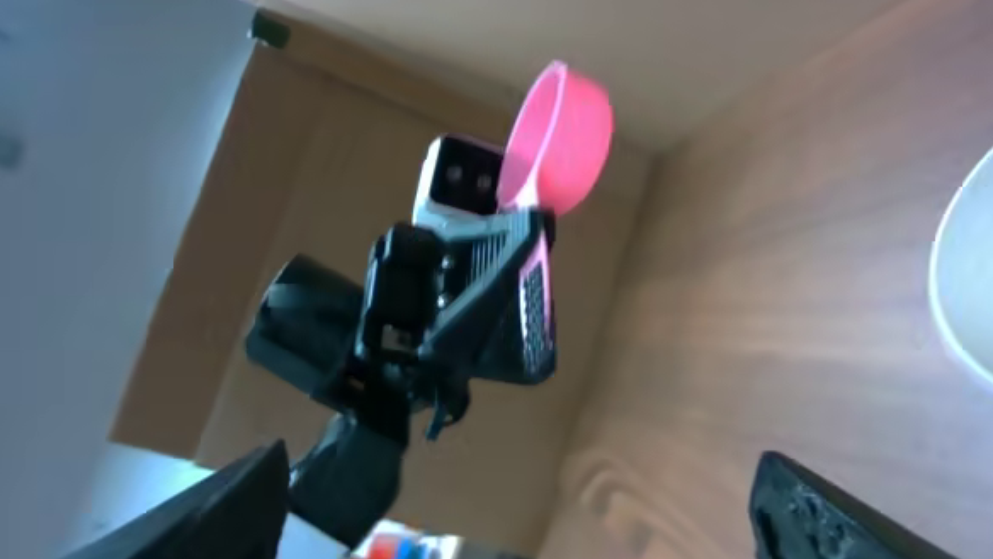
(1) How distant is the pink scoop at pixel <558, 140> from the gripper fingertips (cm)? Just the number.
Solution: 16.6
